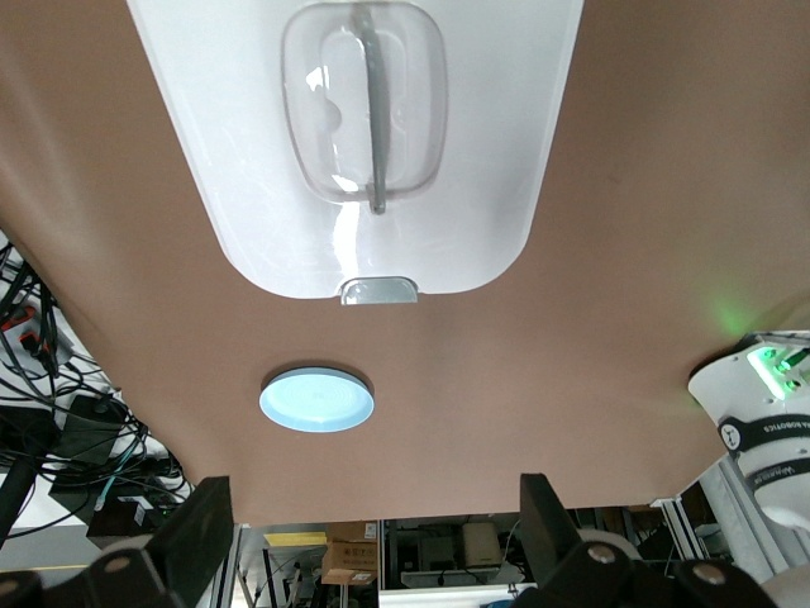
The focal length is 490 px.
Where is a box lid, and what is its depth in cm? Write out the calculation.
Position in the image: (253, 190)
Edges: (182, 149), (549, 149)
Size in the image = 549 - 182 = 367 px
True size: about 23.9 cm
Depth = focal length * true size / size in the image = 490 * 23.9 / 367 = 31.9 cm
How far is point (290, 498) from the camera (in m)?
1.17
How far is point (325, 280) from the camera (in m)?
0.40
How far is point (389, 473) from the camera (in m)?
1.08
